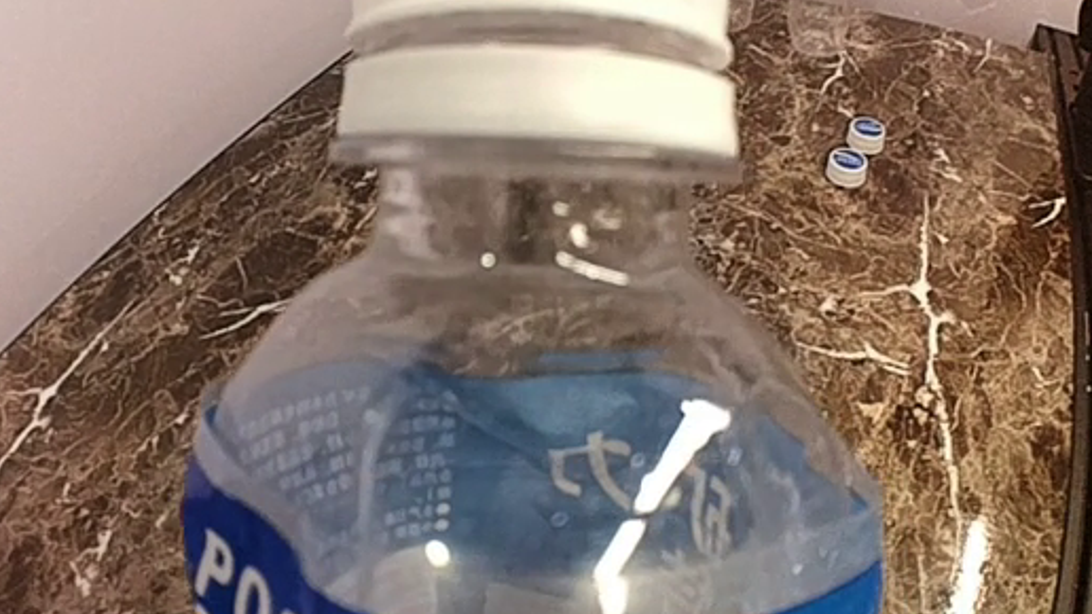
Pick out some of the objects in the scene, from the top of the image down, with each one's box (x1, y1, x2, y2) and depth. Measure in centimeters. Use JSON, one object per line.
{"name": "blue white bottle cap", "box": [847, 116, 887, 157], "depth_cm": 51.1}
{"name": "blue white bottle cap", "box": [825, 148, 868, 188], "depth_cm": 49.3}

